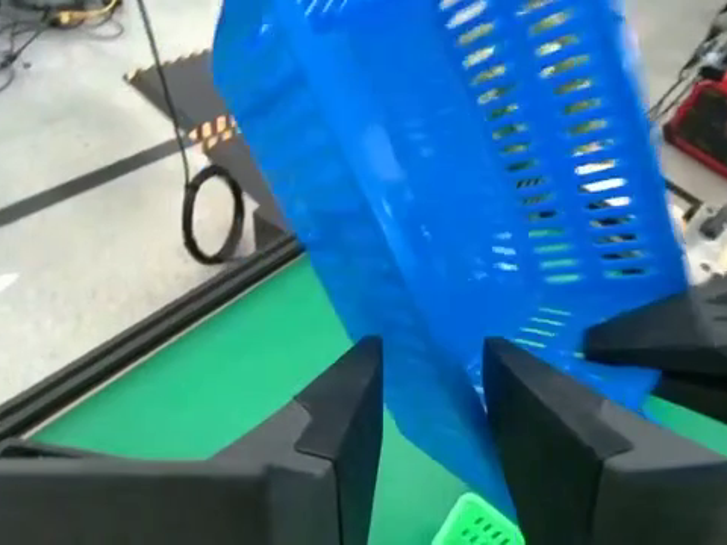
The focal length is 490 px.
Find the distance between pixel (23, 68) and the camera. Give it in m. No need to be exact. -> 2.0 m
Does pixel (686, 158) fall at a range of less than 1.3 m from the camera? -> no
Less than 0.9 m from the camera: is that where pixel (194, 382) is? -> yes
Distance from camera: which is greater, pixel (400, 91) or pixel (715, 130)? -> pixel (715, 130)
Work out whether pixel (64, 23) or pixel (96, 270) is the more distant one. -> pixel (64, 23)
